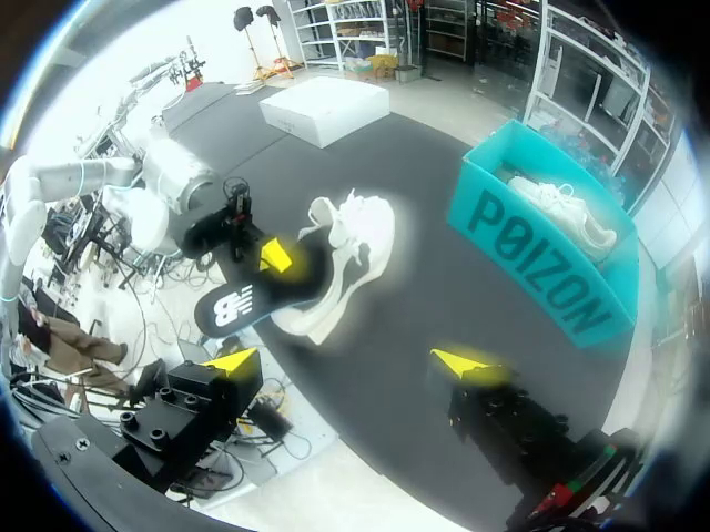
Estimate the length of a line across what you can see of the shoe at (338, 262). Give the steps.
Actual size: about 24.5 cm
Edges: (312, 339), (361, 196)
Apparent size = sqrt((361 - 312)^2 + (339 - 196)^2) = 151 px
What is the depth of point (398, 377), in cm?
32.3
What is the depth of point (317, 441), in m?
0.798
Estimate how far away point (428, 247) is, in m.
0.413
